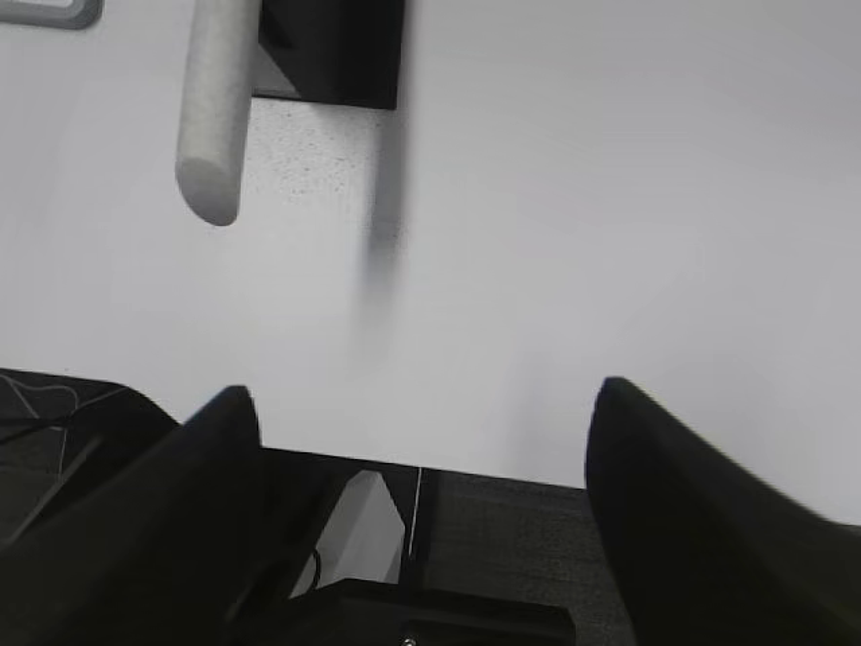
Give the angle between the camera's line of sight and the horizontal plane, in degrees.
about 86 deg
